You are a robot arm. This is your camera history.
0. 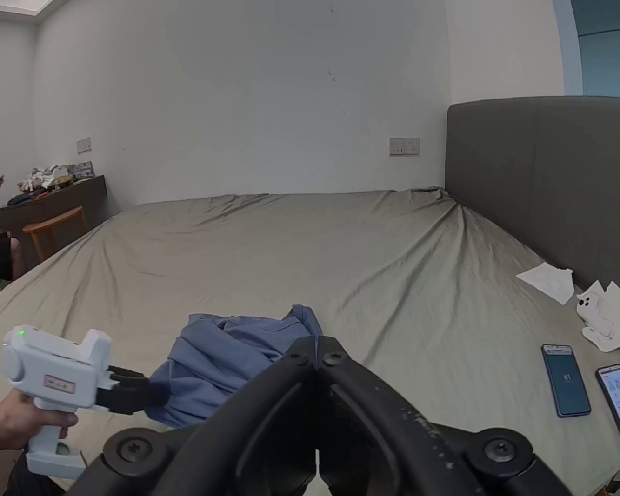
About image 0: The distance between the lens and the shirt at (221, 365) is 36.6cm.
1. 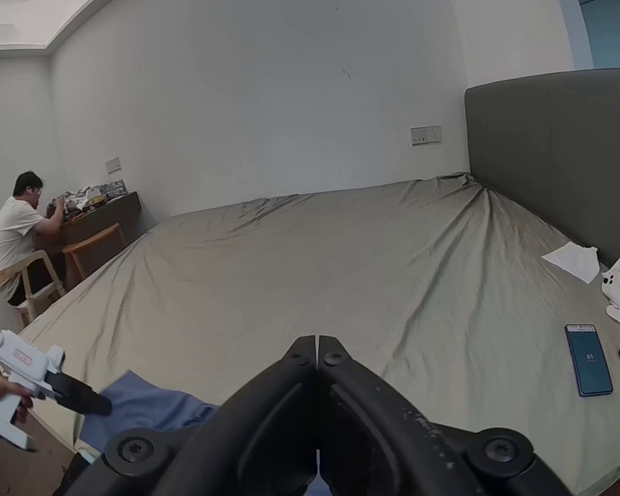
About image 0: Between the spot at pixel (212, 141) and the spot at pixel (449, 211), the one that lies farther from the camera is the spot at pixel (212, 141).
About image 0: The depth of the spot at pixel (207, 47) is 112.7cm.
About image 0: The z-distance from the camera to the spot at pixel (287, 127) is 131.7cm.
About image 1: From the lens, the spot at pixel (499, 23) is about 61.5cm away.
